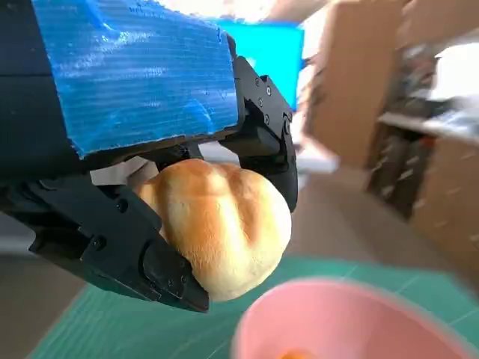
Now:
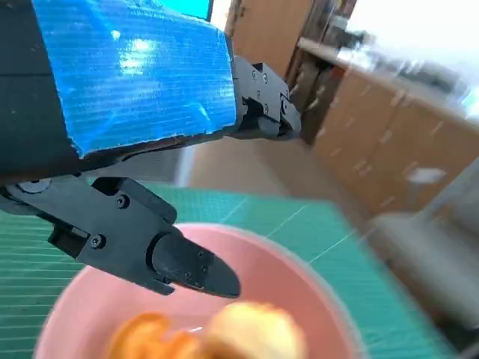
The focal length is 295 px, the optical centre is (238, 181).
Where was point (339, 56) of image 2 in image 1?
[427, 124]
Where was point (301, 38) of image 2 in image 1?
[384, 114]
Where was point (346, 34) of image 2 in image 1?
[429, 102]
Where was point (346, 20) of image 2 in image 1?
[427, 90]
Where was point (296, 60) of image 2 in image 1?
[382, 134]
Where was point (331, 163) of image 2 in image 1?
[438, 236]
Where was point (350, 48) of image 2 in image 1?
[439, 116]
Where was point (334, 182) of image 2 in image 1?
[445, 257]
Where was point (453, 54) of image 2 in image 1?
out of view
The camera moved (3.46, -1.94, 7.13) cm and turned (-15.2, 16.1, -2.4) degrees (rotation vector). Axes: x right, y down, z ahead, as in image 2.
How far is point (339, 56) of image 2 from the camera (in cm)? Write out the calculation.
In image 1: (427, 124)
Lens distortion: small
Corrected for the turn = (427, 124) rotated by (15.2, -16.1, 2.4) degrees = (339, 56)
Disparity in x = 339 − 339 = 0 px, too small to triangulate
Depth by eye ≈ 234.8 cm
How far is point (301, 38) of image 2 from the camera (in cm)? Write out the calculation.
In image 1: (384, 114)
Lens distortion: small
Corrected for the turn = (384, 114) rotated by (15.2, -16.1, 2.4) degrees = (304, 40)
Disparity in x = 304 − 301 = 3 px, too small to triangulate
Depth by eye ≈ 293.8 cm
